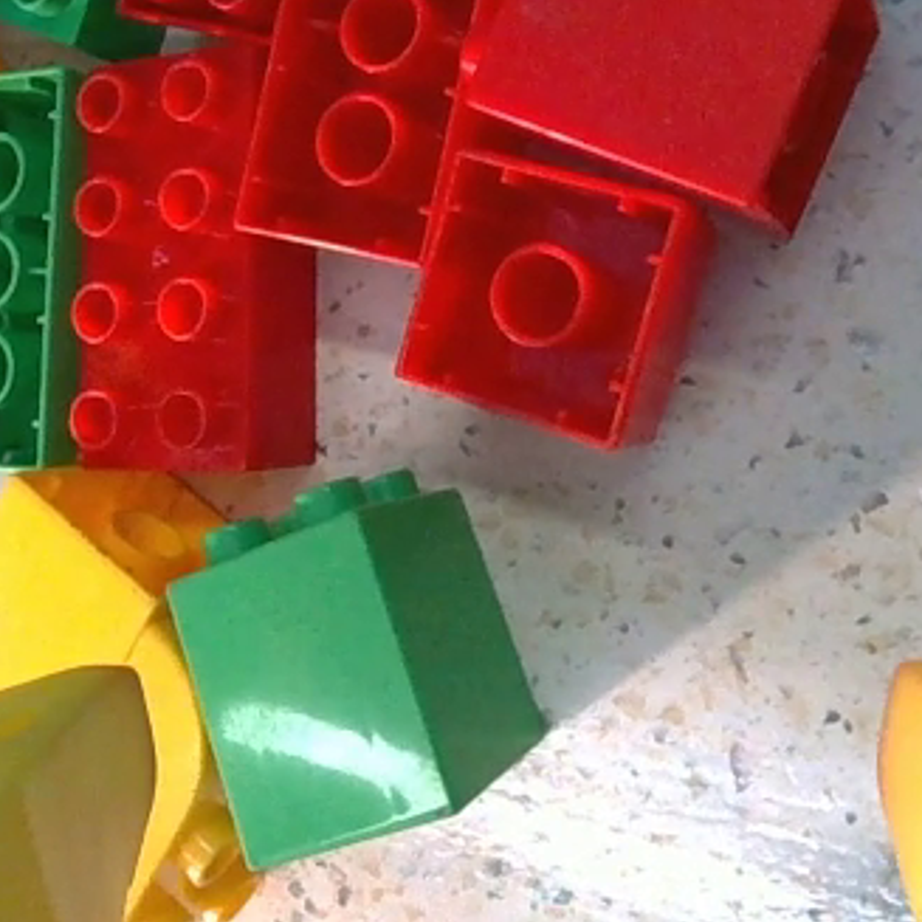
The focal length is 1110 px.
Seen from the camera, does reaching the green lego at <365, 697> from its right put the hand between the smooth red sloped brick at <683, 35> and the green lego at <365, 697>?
yes
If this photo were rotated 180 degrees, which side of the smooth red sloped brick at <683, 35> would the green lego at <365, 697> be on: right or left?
right
